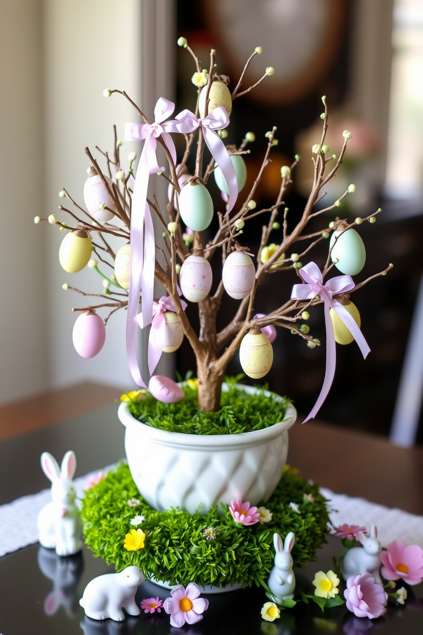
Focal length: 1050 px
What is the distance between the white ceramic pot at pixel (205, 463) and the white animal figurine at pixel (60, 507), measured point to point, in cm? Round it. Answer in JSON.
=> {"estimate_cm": 20}
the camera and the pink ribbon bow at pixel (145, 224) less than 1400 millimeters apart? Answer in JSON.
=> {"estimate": true}
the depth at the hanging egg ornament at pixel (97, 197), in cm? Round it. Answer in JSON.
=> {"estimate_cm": 95}
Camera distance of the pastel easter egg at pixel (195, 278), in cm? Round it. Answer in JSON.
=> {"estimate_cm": 93}
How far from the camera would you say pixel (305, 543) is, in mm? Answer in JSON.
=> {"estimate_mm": 1002}
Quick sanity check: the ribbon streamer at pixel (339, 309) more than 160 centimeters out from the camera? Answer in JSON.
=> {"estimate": false}
